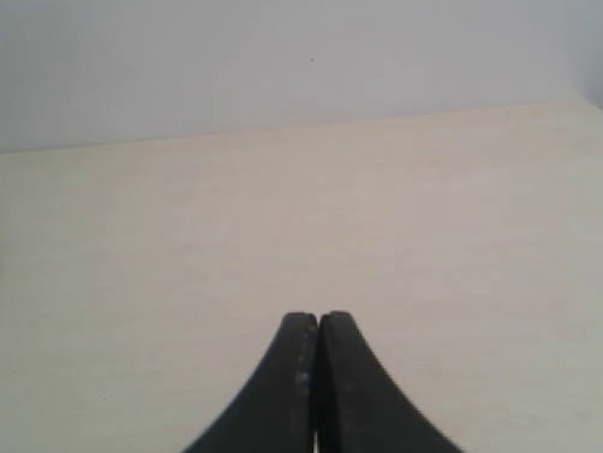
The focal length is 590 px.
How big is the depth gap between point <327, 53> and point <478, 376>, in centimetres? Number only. 28.1
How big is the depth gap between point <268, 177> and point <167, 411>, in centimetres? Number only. 22.8
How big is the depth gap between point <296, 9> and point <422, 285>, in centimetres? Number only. 17.8
